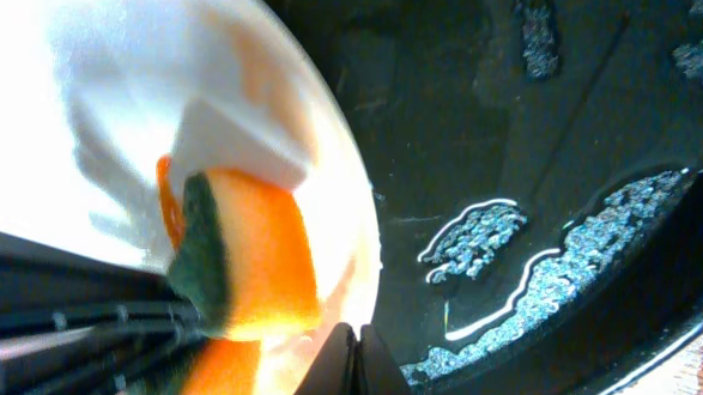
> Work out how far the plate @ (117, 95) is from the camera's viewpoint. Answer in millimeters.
123mm.
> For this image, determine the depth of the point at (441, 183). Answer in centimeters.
12.0cm.
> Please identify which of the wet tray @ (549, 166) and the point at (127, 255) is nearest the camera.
The wet tray @ (549, 166).
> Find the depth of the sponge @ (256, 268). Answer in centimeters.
10.9cm.
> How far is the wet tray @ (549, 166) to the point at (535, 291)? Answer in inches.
1.7in.
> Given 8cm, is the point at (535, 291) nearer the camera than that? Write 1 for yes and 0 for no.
0
